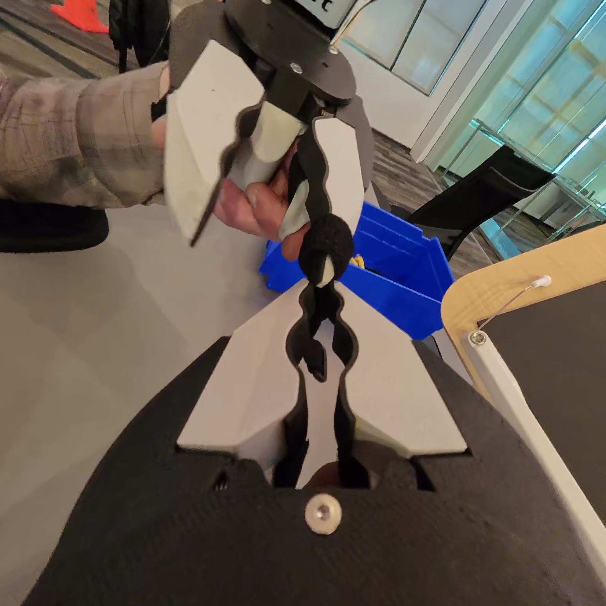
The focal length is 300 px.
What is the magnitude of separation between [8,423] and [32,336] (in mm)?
77

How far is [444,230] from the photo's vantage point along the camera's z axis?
1.34 meters

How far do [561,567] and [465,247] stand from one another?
11.867 ft

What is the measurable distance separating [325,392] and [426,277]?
31.0 cm

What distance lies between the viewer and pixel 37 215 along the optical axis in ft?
1.11

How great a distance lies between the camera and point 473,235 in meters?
3.52

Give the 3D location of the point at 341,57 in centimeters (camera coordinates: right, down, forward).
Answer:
(2.3, -13.9, 17.1)

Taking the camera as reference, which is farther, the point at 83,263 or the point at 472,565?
the point at 83,263

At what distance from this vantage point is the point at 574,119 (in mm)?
4277

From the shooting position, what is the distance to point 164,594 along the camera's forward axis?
4.1cm

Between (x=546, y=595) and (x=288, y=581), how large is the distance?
0.119 ft

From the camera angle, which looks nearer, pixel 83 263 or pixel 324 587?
pixel 324 587

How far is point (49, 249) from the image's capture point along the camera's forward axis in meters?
0.33

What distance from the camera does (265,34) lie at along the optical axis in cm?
14.4

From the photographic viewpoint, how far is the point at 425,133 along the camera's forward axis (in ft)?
15.11

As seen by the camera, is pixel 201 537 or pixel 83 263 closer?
pixel 201 537

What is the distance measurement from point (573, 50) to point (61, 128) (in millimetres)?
6045

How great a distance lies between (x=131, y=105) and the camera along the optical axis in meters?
0.23

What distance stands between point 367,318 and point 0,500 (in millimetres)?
271

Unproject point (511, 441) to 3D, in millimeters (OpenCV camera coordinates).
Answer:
(47, 31, 61)

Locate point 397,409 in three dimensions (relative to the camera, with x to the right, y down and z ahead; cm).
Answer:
(2.4, 2.6, 7.0)
